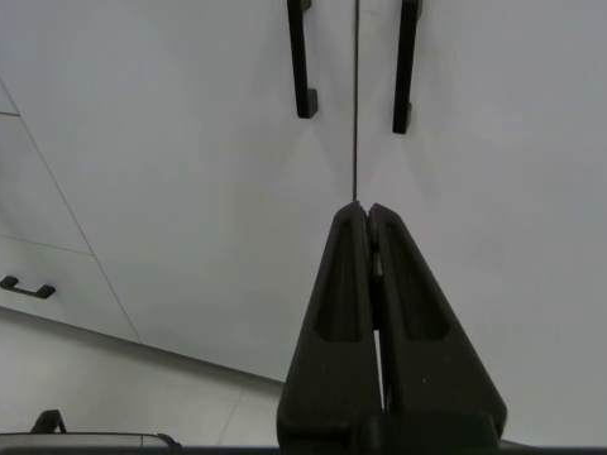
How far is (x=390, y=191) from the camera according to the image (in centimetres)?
38.4

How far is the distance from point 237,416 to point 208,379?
0.096m

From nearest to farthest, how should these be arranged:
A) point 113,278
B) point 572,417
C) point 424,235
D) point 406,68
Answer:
1. point 406,68
2. point 424,235
3. point 572,417
4. point 113,278

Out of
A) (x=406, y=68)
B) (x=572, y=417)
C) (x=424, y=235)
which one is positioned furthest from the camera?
(x=572, y=417)

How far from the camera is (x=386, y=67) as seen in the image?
31.6 centimetres

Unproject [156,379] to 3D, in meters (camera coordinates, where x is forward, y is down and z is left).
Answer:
(0.808, 0.290, 0.278)

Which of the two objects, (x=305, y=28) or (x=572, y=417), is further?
(x=572, y=417)

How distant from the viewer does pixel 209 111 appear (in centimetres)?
39.8

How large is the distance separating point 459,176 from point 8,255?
0.721 metres

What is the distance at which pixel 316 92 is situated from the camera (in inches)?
13.62

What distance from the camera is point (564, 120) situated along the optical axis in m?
0.292

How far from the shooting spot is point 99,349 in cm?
87.0

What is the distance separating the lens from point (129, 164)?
0.479 meters

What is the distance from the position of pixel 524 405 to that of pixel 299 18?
1.762 ft

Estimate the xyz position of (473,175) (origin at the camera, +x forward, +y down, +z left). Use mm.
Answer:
(345, -45, -146)

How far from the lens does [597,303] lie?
384 mm

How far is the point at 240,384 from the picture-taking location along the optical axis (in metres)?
0.779

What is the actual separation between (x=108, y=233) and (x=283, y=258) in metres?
0.255

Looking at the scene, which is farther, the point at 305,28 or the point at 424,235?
the point at 424,235

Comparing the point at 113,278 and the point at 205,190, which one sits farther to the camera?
the point at 113,278

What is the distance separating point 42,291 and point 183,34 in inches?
22.49

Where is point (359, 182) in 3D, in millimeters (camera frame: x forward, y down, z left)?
(390, -42, -53)

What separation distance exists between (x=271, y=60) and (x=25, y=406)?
81.3 centimetres
